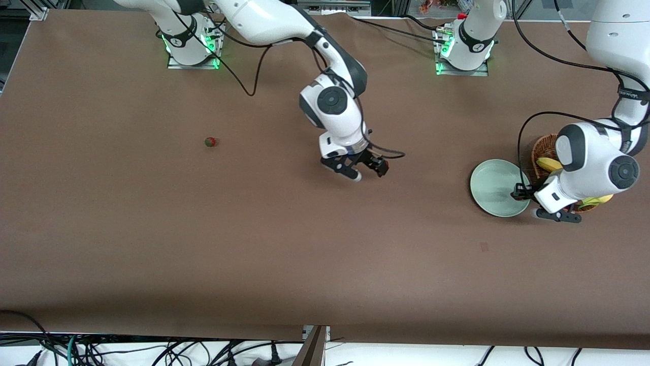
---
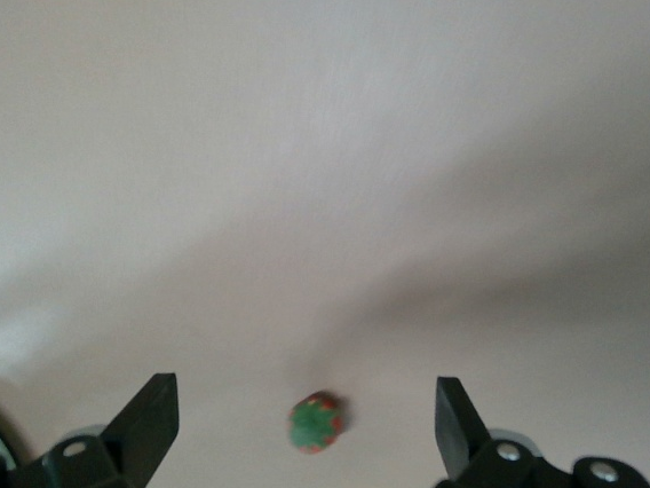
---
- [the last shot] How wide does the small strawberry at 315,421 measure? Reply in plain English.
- Just about 1.6 inches.
